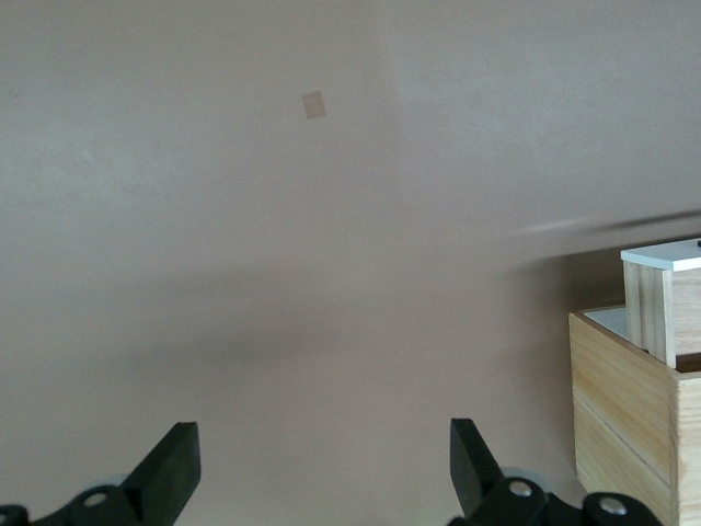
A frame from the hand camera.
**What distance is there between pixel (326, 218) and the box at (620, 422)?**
41 cm

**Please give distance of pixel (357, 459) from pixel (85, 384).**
40 cm

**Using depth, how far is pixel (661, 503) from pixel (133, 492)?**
49 cm

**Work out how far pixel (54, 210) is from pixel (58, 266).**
8 cm

